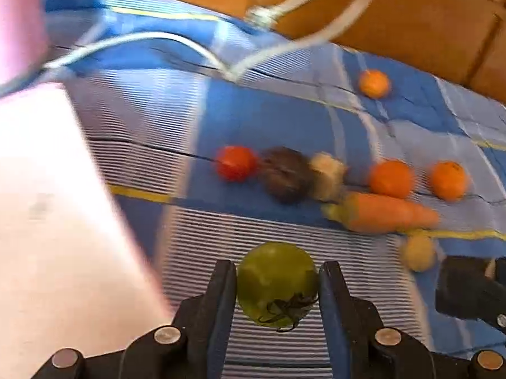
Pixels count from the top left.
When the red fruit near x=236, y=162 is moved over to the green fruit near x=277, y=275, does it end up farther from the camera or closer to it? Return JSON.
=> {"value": "closer"}
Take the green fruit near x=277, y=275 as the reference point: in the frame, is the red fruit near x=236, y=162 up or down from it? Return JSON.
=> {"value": "up"}
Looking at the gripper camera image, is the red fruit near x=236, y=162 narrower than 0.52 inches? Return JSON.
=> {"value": false}
